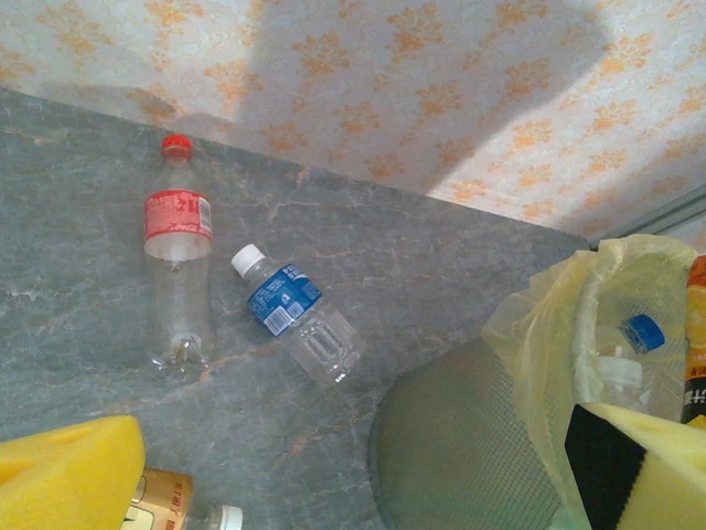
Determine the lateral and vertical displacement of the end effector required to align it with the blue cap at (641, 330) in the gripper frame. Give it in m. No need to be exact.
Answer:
right by 0.24 metres; down by 0.14 metres
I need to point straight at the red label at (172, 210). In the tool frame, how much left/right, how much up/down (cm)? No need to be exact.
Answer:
left by 17 centimetres; down by 6 centimetres
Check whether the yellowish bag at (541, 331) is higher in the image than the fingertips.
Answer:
yes
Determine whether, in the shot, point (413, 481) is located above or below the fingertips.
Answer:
below
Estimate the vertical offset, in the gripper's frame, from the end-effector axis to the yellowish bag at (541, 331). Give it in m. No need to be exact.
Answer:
down by 0.08 metres
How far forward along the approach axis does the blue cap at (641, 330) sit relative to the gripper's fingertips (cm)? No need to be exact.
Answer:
about 24 centimetres
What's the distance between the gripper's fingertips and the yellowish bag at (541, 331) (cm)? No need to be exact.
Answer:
about 20 centimetres
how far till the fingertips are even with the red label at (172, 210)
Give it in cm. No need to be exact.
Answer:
about 31 centimetres
